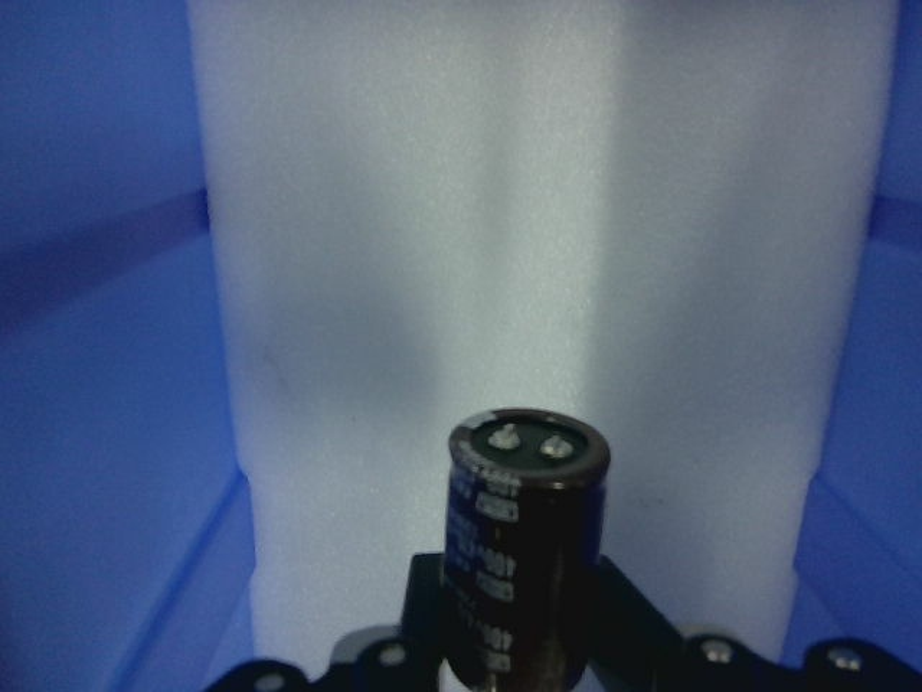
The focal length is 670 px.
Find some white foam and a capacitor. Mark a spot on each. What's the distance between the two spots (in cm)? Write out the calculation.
White foam: at (587, 209), depth ≈ 19.9 cm
Capacitor: at (526, 482), depth ≈ 11.6 cm
Gap in the image plane ≈ 6.9 cm
Depth gap = 19.9 - 11.6 = 8.3 cm
Distance = sqrt(gap in the image plane^2 + depth gap^2) = sqrt(6.9^2 + 8.3^2) = 10.8 cm
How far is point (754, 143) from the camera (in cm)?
19.4
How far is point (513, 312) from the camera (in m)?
0.209
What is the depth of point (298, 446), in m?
0.223
